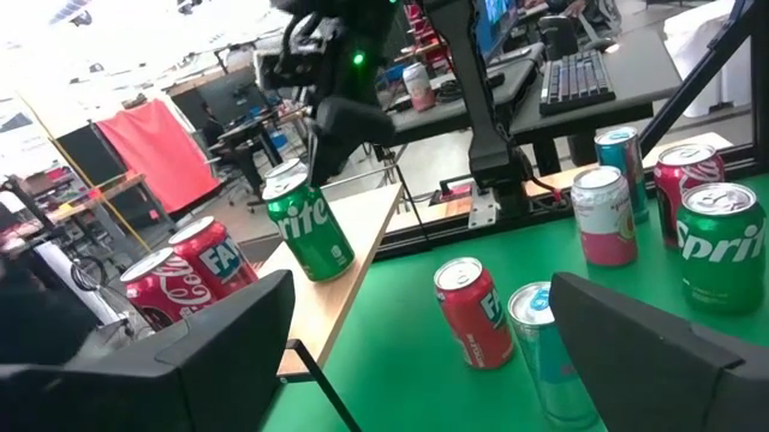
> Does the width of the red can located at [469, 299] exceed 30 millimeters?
yes
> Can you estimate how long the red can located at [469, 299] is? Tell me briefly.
Around 132 millimeters long.
